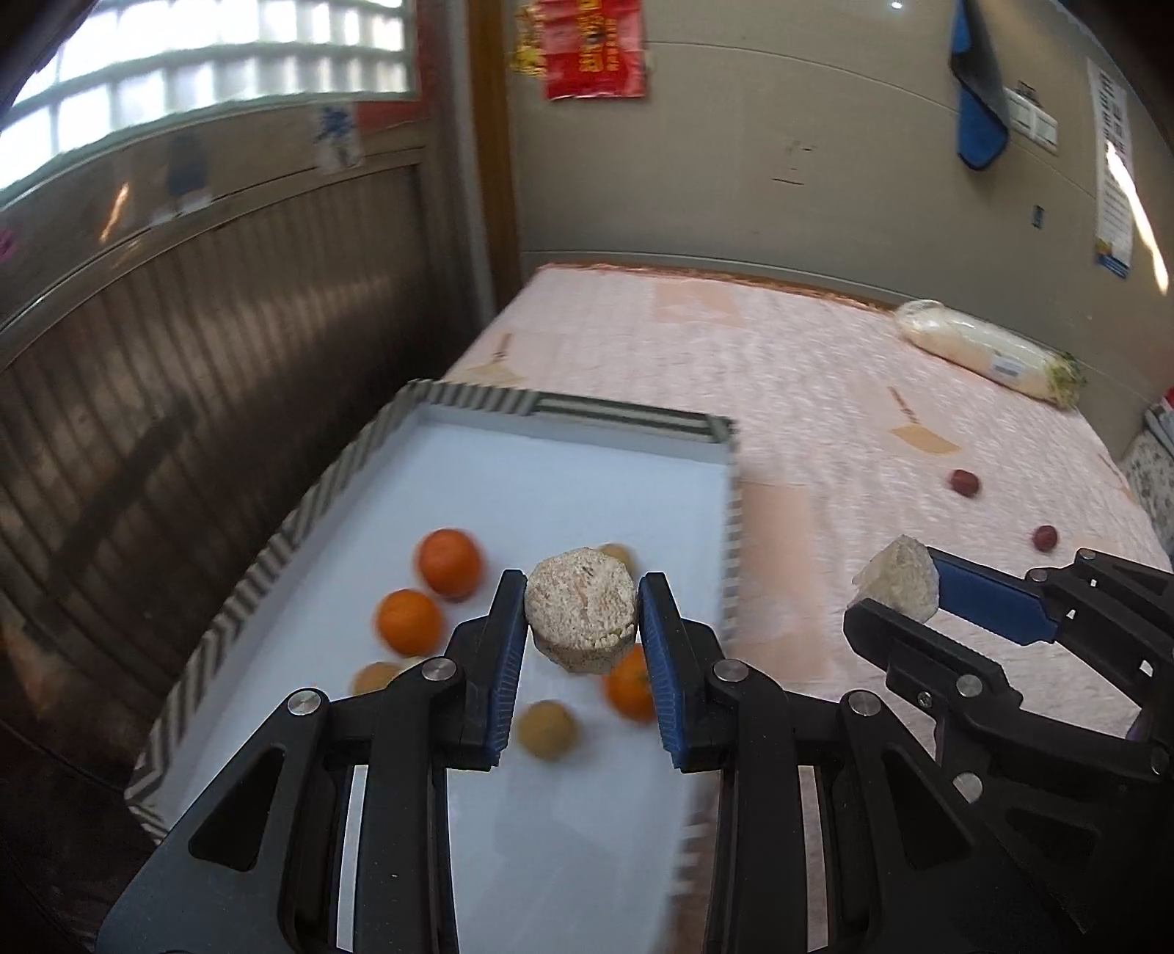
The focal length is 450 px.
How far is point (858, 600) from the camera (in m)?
0.113
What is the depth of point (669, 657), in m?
0.085
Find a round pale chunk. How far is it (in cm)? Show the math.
Location: (580, 594)
Opposite edges: (579, 673), (581, 548)
Size in the image = √((581 − 579)² + (673 − 548)²) = 125 px
Real size ≈ 3.4 cm
Depth = focal length × real size / size in the image = 450 × 3.4 / 125 = 12.2 cm
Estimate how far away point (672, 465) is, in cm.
28.4
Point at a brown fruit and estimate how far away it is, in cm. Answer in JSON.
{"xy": [963, 481], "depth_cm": 25.2}
